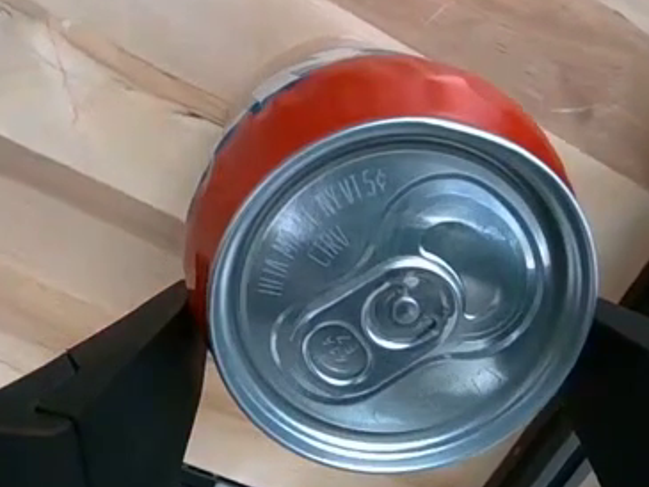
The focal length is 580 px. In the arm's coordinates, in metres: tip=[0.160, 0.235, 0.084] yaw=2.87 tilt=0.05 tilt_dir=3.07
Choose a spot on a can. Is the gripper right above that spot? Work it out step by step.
Can: at (392, 256)
Where the gripper would land: (390, 302)
Gap right in the picture ≈ -0.003 m
Gap up in the picture ≈ 0.020 m
Picture right, in the arm's axes = (cos(yaw), sin(yaw)) = (cos(2.87), sin(2.87)) = (-0.963, 0.268)
Picture up, in the arm's axes = (-sin(yaw), cos(yaw)) = (-0.268, -0.963)
Move = gap right × picture right + gap up × picture up = -0.003 × (-0.963, 0.268) + 0.020 × (-0.268, -0.963) = (-0.002, -0.020) m
Goal = tip + move = (0.160, 0.235) + (-0.002, -0.020) = (0.158, 0.215) m
Distance to move = √((-0.002)² + (-0.020)²) = 0.02010 m
Lined up (within 0.02 m)? 0.02010 ≥ 0.02, so no
